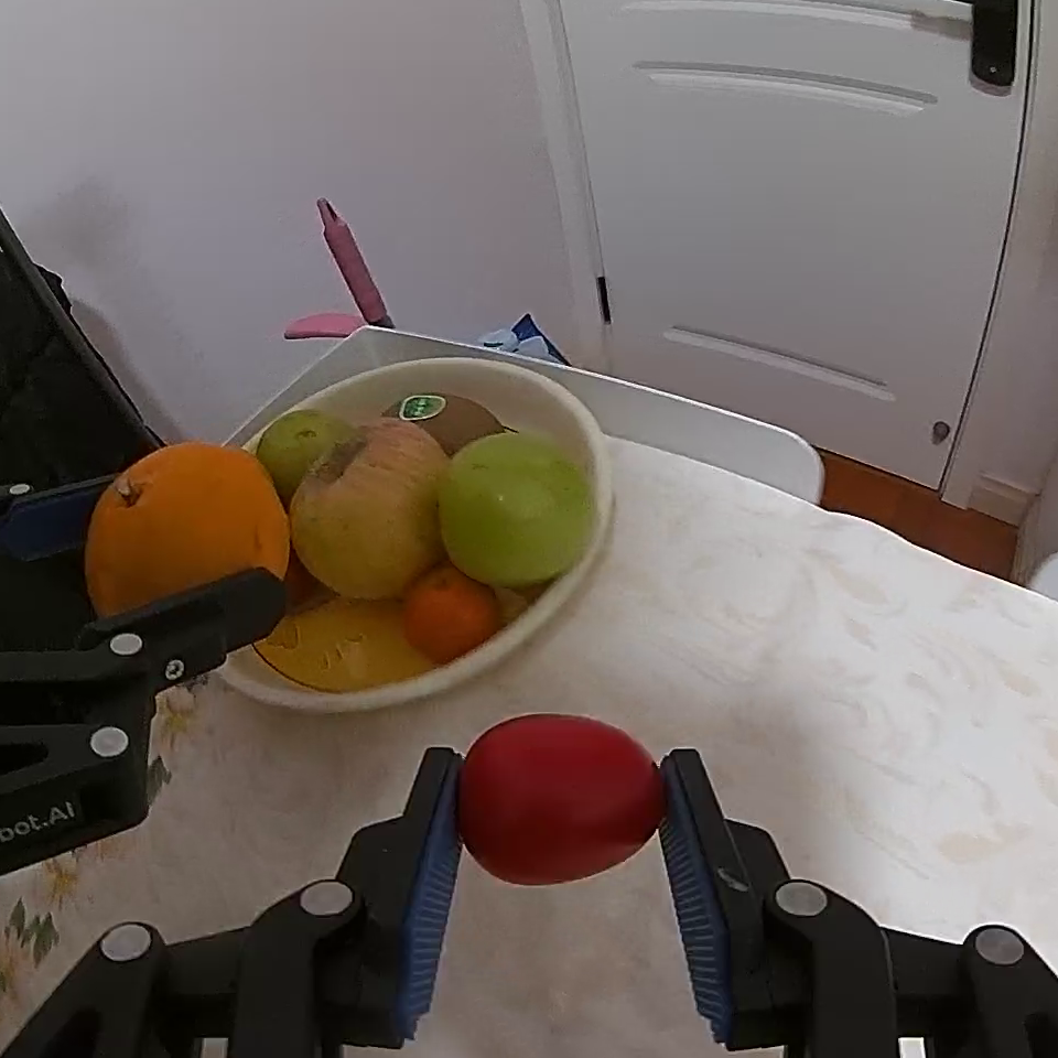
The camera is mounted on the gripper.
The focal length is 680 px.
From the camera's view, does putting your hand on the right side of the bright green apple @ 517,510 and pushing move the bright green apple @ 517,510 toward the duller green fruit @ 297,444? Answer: Yes
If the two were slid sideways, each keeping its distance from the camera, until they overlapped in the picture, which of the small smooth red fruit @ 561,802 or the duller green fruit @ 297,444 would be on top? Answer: The small smooth red fruit
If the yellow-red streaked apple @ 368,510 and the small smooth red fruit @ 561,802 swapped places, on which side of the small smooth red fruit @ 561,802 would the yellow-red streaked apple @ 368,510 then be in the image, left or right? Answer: Right
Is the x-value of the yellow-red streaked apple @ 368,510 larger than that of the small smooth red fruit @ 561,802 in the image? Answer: No
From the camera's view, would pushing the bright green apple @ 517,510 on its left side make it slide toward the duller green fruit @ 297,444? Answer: No
